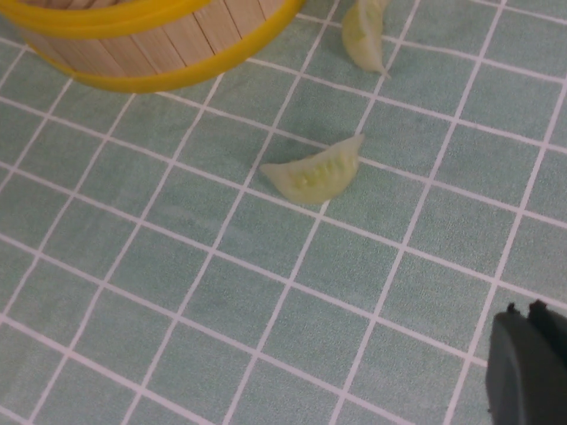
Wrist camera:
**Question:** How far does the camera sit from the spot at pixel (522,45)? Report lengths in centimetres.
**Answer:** 30.7

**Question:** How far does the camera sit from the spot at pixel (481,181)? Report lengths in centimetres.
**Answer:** 28.3

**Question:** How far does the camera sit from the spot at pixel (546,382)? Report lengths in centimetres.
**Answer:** 8.3

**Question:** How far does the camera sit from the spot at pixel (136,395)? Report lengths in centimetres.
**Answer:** 28.1

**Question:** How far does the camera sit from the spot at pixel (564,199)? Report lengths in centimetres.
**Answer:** 27.0

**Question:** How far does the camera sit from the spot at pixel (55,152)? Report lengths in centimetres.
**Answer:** 34.8

